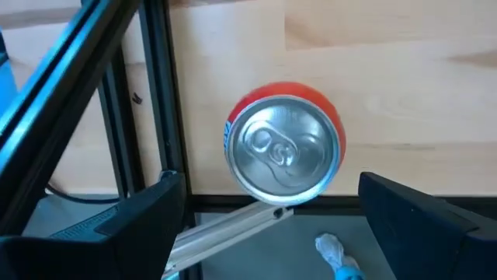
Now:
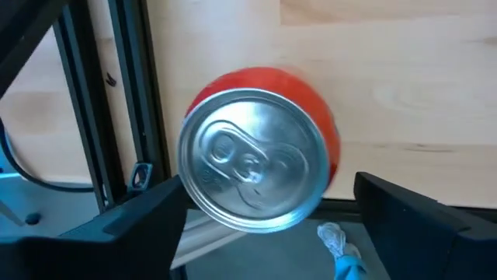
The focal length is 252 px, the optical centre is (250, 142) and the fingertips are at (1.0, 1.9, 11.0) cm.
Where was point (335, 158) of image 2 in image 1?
[342, 147]
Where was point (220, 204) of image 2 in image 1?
[258, 185]
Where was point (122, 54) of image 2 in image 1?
[151, 75]
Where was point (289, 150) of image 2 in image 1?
[311, 141]
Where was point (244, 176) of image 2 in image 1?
[278, 161]
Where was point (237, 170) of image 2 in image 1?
[272, 157]
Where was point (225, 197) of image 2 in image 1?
[262, 179]
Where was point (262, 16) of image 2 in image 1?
[270, 42]
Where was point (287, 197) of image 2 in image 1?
[309, 177]
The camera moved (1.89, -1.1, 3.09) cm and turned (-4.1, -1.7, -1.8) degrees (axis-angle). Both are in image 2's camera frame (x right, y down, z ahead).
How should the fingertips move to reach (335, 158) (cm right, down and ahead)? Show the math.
Match in image 1: (342, 147)
Lens distortion: small
Corrected for the turn = (342, 147) rotated by (4.1, 1.7, 1.8) degrees = (351, 132)
Shift in y = 132 − 158 = -26 px
Pixels from centre = 132 − 142 = -10 px
Depth = (focal length × move down − pixels from centre × move ahead) / shift = (252 × (-1.1) − (-10) × 3.09) / (-26) = (-277.2 − (-30.9)) / (-26) = -246.3 / (-26) = 9.5 cm
Right of the camera = (x − centre x) × depth / focal length = (335 − 250) × 9.5 / 252 = 3.2 cm
Down from the camera = (y − centre y) × depth / focal length = (158 − 142) × 9.5 / 252 = 0.6 cm
Offset = (right, down, depth) − fingertips = (3.2, 0.6, 9.5) − (1.0, 1.9, 11.0) = (2.2, -1.3, -1.5) cm
Between the fingers? maybe
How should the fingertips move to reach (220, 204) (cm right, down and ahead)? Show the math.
Match in image 1: (258, 185)
Lens distortion: small
Corrected for the turn = (258, 185) rotated by (4.1, 1.7, 1.8) degrees = (264, 167)
Shift in x = 264 − 220 = 44 px
Pixels from centre = 264 − 250 = 14 px
Depth = (focal length × move right − pixels from centre × move ahead) / shift = (252 × 1.89 − 14 × 3.09) / 44 = (476.28 − 43.26) / 44 = 433.02 / 44 = 9.8 cm
Right of the camera = (x − centre x) × depth / focal length = (220 − 250) × 9.8 / 252 = -1.2 cm
Down from the camera = (y − centre y) × depth / focal length = (204 − 142) × 9.8 / 252 = 2.4 cm
Offset = (right, down, depth) − fingertips = (-1.2, 2.4, 9.8) − (1.0, 1.9, 11.0) = (-2.2, 0.5, -1.2) cm
Between the fingers? maybe
